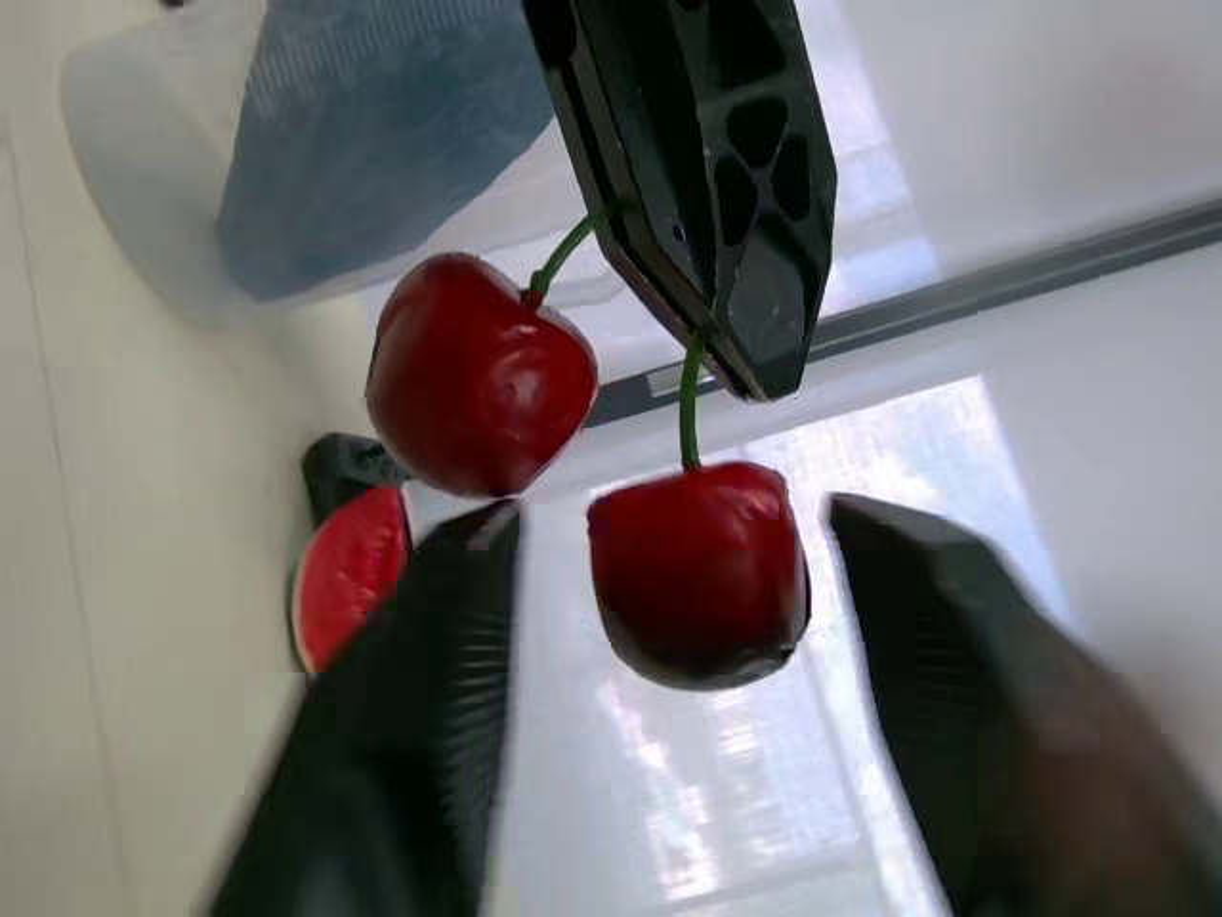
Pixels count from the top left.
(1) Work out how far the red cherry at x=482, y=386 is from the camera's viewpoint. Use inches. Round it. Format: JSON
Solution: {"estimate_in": 4}
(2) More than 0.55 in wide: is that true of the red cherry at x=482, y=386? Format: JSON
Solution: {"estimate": true}
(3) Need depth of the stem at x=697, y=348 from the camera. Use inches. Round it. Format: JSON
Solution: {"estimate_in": 4}
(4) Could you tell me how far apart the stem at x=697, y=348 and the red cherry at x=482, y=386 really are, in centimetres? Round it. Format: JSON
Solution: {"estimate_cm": 3}
